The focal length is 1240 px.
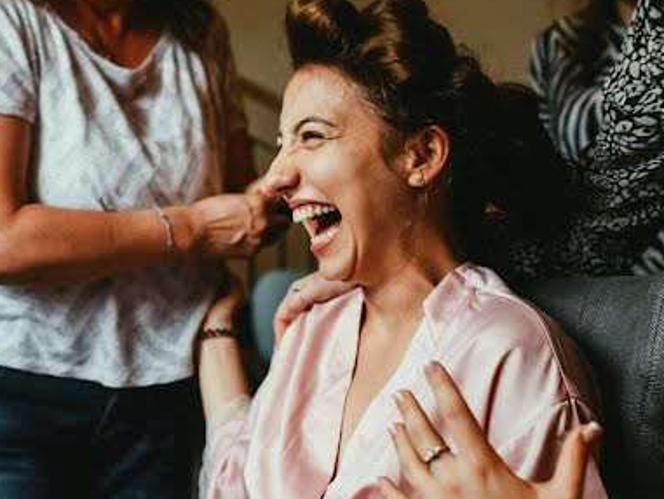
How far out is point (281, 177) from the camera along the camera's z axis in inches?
61.7

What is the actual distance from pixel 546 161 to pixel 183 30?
0.57m

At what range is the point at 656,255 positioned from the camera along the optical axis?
1887 mm

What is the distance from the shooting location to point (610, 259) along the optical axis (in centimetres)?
164

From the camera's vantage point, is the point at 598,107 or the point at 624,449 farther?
the point at 598,107

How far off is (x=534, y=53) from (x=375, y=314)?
0.97 metres

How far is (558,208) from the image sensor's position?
5.43ft

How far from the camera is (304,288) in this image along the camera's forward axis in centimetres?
168

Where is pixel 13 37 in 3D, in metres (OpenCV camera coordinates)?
(-0.42, -0.28, 1.61)

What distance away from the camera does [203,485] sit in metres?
1.70

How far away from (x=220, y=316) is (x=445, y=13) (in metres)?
5.47

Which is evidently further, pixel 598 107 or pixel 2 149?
pixel 598 107

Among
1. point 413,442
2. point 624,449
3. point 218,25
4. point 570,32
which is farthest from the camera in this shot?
point 570,32

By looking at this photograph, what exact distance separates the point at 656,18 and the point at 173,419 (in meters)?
0.83

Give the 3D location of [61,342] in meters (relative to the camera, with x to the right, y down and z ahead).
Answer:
(-0.36, 0.12, 1.63)

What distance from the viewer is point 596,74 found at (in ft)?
7.17

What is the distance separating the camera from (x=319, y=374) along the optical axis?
1.59 metres

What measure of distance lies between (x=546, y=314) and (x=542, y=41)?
0.93m

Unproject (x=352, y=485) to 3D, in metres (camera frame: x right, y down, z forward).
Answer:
(0.02, 0.26, 1.40)

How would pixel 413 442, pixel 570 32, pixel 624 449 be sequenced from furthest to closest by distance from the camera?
pixel 570 32 → pixel 624 449 → pixel 413 442

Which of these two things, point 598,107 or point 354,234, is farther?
point 598,107

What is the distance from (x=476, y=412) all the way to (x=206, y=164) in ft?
2.00

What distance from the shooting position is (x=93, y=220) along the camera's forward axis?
1575mm
